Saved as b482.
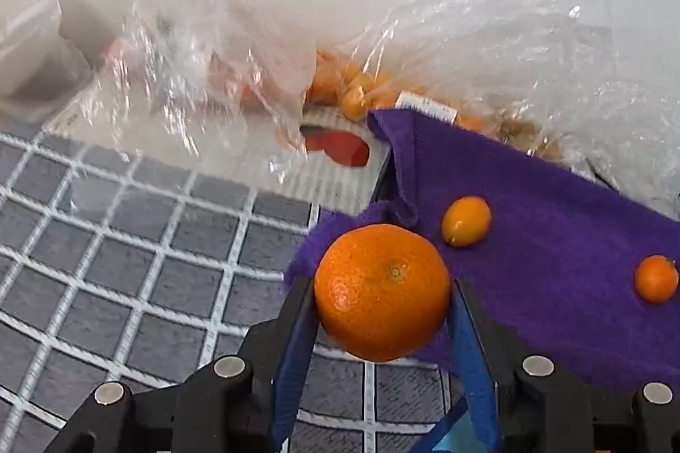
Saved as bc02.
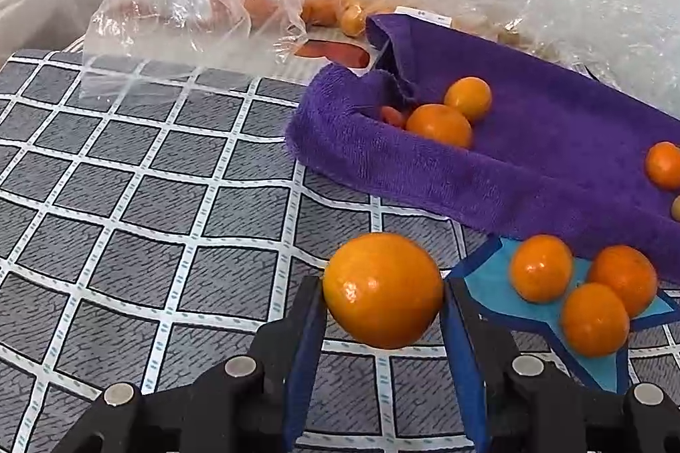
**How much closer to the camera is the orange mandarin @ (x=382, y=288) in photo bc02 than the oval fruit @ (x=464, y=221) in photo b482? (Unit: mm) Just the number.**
172

